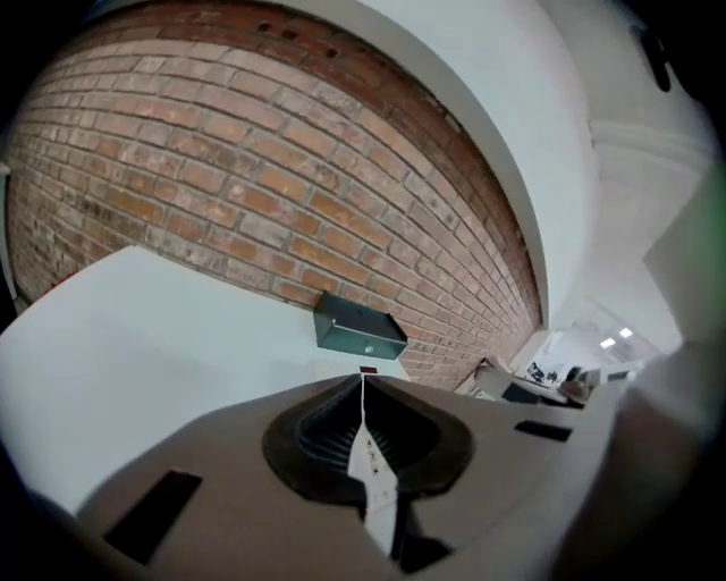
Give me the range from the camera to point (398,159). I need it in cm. 36.9 cm
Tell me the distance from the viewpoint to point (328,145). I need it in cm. 31.1 cm
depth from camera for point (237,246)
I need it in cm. 34.4 cm
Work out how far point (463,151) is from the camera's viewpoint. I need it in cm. 39.9 cm
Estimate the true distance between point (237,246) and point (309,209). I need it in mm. 191 mm
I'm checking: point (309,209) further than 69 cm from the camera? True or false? False
